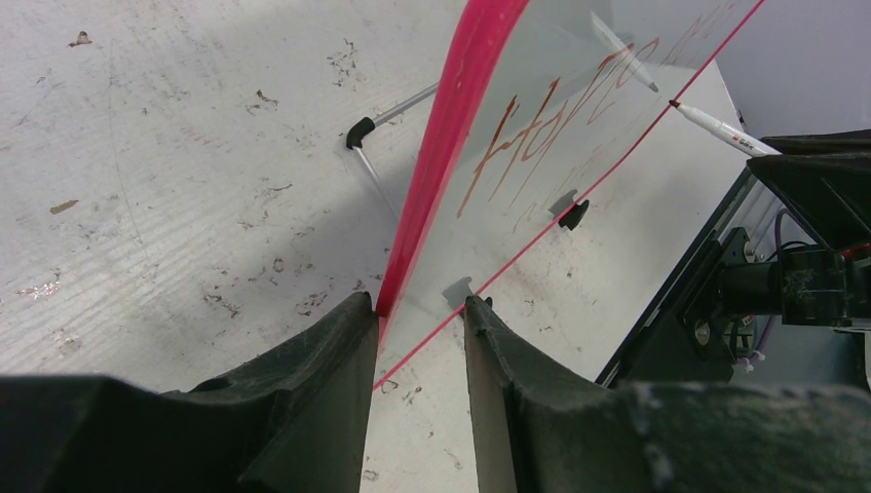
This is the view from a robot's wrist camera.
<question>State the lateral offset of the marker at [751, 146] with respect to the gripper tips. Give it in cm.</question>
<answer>21.0 right</answer>
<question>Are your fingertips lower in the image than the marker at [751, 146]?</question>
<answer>yes</answer>
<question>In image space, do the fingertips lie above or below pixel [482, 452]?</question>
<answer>above</answer>
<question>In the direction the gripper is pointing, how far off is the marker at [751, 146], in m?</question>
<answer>0.155</answer>
